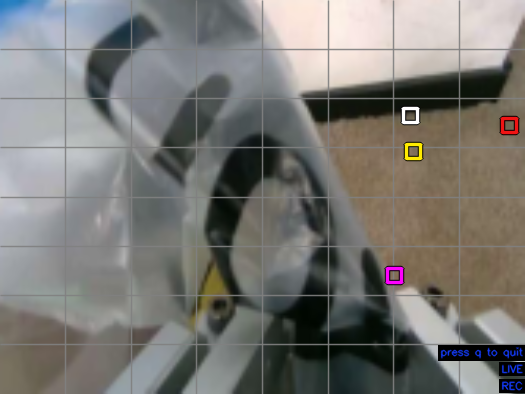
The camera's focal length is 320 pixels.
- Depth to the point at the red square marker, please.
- 477 mm
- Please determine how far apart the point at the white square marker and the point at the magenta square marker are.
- 215 mm
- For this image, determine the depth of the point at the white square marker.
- 512 mm
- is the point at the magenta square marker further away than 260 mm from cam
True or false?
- true
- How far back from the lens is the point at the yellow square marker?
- 486 mm
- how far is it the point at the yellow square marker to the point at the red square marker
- 147 mm
